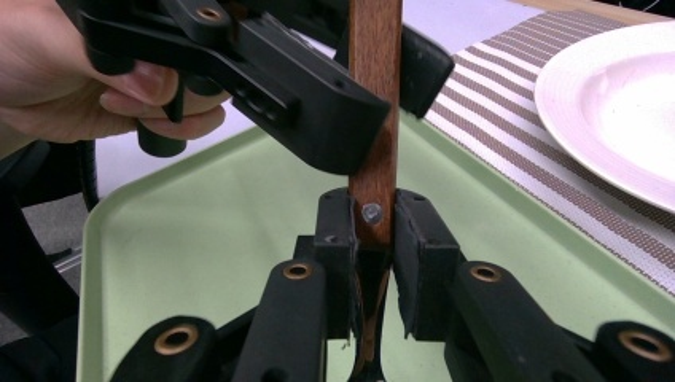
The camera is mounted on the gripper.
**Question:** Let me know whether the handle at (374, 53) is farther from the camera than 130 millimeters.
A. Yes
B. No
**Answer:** B

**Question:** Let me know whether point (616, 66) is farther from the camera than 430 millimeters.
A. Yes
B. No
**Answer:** B

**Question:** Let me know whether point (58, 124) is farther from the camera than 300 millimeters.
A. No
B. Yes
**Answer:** A

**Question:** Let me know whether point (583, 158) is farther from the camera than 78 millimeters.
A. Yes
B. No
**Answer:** A

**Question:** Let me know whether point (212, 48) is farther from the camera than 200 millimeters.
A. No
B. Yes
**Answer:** A

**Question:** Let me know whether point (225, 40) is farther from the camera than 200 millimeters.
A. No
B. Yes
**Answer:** A

